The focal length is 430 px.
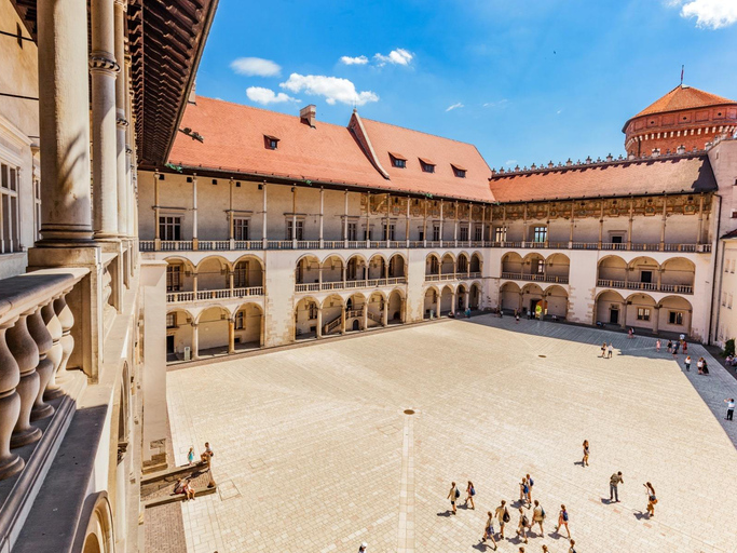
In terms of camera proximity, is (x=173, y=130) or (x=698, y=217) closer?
(x=173, y=130)

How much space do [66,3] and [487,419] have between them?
17.1 metres

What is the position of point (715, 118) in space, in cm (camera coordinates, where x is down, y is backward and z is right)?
(-1332, -3616, 2926)

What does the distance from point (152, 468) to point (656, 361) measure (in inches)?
1058

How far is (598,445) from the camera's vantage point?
15.0 m

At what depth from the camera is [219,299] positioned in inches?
932

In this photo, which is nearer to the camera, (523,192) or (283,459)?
(283,459)

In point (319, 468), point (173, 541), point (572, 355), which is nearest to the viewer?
point (173, 541)

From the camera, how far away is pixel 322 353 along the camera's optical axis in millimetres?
25156

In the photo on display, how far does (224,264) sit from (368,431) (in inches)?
557

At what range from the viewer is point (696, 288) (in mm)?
30530

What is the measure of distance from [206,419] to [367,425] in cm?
609

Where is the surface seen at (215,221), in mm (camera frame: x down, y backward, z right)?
(-3167, -24615, -8922)

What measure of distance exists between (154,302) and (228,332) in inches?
472

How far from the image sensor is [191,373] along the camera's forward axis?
69.4ft

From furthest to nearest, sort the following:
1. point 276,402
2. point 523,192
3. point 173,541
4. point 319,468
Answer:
point 523,192 → point 276,402 → point 319,468 → point 173,541

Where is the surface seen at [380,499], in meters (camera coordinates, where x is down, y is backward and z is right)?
(6.14, -11.72, 0.32)

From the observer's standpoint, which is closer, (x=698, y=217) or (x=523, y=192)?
(x=698, y=217)

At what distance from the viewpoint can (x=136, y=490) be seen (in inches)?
349

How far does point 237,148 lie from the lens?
25.5 m

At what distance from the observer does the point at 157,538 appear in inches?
400

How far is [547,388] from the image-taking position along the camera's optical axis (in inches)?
811

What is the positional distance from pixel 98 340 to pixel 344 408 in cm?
1494
